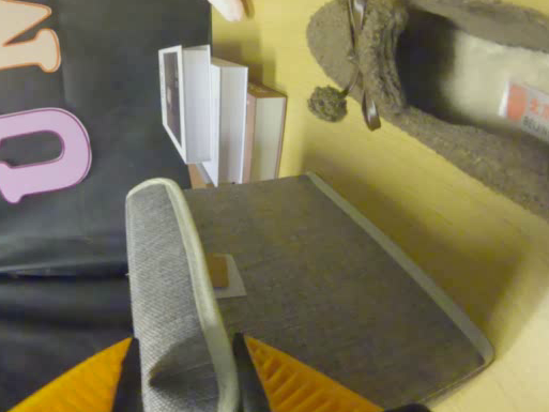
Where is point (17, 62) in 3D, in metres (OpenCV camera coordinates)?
(-0.585, -0.407, 0.604)

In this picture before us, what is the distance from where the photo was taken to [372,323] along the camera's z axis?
0.598 feet

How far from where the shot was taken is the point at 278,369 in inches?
4.53

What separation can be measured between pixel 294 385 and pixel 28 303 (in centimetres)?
106.8

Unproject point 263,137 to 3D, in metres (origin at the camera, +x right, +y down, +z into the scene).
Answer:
(-0.011, -0.094, 0.417)

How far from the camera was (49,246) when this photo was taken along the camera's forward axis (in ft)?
3.089

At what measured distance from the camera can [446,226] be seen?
22.8cm

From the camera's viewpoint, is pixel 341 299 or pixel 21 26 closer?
pixel 341 299

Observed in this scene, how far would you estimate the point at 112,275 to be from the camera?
990 millimetres

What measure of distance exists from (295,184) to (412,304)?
17.6cm

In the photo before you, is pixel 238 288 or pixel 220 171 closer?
pixel 238 288

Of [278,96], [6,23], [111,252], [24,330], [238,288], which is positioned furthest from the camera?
[111,252]

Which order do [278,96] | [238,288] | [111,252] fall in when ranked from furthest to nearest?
[111,252] > [278,96] > [238,288]

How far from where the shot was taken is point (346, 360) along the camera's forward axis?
0.521ft

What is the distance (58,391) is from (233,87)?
0.386 meters

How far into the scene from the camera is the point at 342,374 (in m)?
0.151

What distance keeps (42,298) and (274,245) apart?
97.1cm

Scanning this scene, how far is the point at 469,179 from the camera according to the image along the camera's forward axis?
0.205 metres

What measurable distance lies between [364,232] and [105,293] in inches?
35.72

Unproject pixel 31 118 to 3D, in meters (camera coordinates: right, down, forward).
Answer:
(-0.596, -0.262, 0.702)

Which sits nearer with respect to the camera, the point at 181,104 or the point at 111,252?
the point at 181,104

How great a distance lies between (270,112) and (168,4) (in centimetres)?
53.5

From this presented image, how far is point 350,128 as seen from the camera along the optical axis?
316 millimetres
